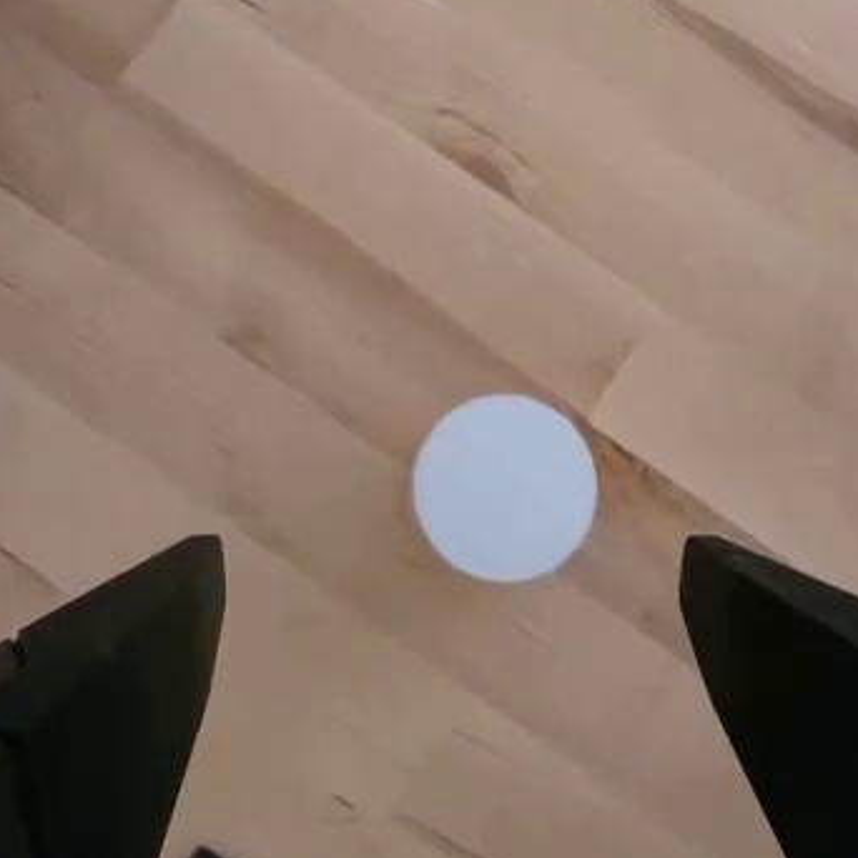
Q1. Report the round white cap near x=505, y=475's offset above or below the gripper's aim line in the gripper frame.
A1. Down: 23 mm

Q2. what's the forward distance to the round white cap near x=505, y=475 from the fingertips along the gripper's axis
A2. Approx. 80 mm

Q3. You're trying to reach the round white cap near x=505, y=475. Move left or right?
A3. Right

